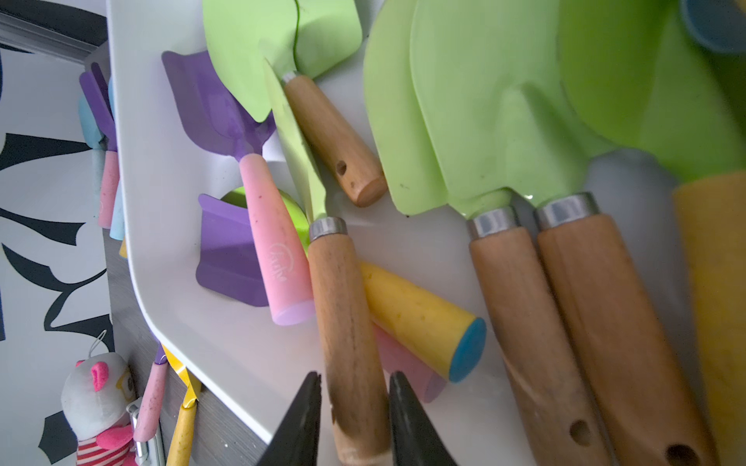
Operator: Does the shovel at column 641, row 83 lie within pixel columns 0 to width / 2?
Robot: no
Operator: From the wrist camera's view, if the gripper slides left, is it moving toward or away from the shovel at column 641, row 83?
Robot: away from
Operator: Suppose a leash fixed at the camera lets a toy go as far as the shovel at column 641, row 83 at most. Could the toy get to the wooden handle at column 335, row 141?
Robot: no
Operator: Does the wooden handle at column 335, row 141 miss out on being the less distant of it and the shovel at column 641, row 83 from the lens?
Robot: yes
